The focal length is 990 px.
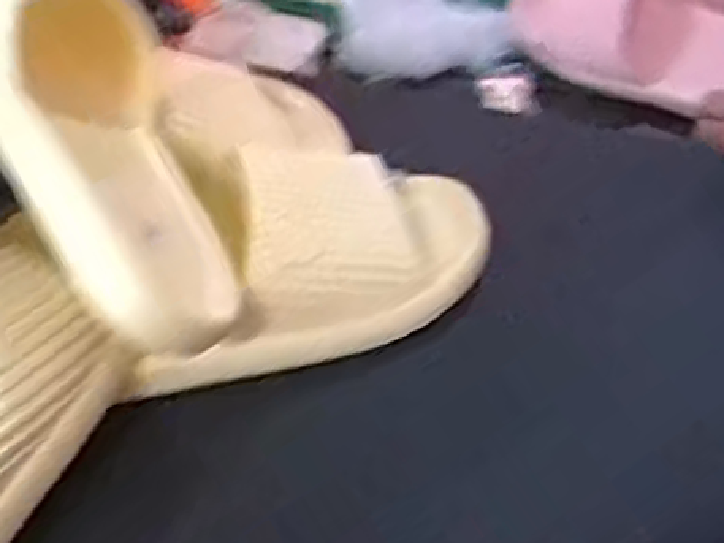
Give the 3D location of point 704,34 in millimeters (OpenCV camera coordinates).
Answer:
(292, -203, 814)

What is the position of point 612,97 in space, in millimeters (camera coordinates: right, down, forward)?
(215, -150, 830)

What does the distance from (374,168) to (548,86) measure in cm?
39.4

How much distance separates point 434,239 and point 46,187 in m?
0.199

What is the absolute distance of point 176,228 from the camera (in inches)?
17.18

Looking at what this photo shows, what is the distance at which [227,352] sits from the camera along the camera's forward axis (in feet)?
1.461

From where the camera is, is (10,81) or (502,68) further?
(502,68)

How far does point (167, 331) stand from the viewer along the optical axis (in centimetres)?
38.8

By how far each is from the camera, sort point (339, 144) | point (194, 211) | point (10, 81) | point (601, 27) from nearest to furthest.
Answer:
1. point (10, 81)
2. point (194, 211)
3. point (339, 144)
4. point (601, 27)

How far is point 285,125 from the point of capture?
0.561 meters

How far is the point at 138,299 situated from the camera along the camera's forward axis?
38.2cm

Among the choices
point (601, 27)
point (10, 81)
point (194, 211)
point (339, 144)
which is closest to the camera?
point (10, 81)

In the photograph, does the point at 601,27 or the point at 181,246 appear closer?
the point at 181,246

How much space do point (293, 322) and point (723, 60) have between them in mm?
524

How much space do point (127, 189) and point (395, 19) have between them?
0.571 meters

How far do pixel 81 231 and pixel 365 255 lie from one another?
133mm

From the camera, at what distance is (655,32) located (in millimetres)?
836

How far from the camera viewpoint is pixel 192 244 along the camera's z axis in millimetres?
436

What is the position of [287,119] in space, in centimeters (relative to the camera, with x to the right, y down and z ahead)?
(-4.1, -8.6, 56.8)

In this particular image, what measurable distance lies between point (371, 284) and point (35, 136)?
0.511 ft

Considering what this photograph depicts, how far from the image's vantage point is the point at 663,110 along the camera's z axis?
2.590 feet

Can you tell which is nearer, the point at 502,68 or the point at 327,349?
the point at 327,349

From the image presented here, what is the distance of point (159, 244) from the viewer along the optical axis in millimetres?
423
